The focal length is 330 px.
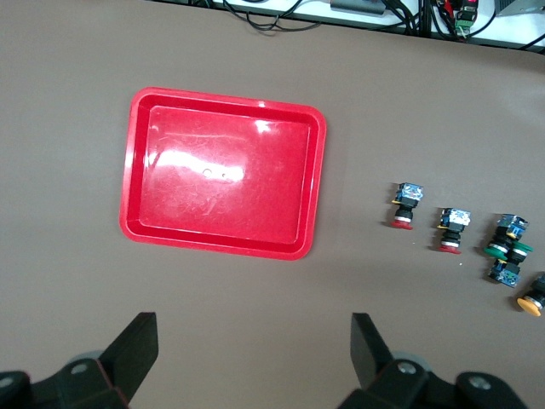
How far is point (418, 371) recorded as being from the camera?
10.3 centimetres

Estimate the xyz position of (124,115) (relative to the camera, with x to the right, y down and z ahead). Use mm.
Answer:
(-267, -165, 583)

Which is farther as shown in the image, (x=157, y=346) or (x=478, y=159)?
(x=478, y=159)

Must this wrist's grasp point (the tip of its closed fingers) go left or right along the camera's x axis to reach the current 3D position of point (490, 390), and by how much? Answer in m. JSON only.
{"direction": "right", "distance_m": 0.071}

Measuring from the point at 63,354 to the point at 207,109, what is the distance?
1.700 feet

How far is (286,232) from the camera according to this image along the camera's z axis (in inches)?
23.33

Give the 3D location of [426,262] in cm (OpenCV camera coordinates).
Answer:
(27.5, 9.8, 59.9)

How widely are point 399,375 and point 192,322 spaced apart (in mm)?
554

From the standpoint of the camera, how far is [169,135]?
583 millimetres

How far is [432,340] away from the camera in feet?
1.982

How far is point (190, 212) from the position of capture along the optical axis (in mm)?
590

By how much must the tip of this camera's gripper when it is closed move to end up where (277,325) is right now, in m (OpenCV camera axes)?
(0.014, 0.151, 0.436)

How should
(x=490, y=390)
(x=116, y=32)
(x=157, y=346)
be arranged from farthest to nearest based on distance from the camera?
(x=116, y=32) → (x=157, y=346) → (x=490, y=390)

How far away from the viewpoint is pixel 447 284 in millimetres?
601

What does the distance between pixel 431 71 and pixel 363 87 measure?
0.413 ft

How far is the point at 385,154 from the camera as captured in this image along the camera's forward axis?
1.937ft

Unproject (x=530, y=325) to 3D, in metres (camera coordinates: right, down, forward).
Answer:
(0.473, 0.217, 0.605)

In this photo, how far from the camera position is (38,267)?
0.594m

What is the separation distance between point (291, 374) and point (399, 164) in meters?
0.430

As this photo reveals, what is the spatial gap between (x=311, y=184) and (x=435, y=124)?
25.1cm

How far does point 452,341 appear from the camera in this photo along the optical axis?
60.5cm

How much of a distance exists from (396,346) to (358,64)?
1.690 ft

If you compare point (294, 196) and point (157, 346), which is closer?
point (157, 346)

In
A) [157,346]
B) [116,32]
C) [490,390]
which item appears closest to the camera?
[490,390]

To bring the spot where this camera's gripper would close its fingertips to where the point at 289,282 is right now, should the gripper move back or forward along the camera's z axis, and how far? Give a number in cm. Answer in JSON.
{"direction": "forward", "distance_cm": 43.3}

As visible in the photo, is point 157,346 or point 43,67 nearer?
point 157,346

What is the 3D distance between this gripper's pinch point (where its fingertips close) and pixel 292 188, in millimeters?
437
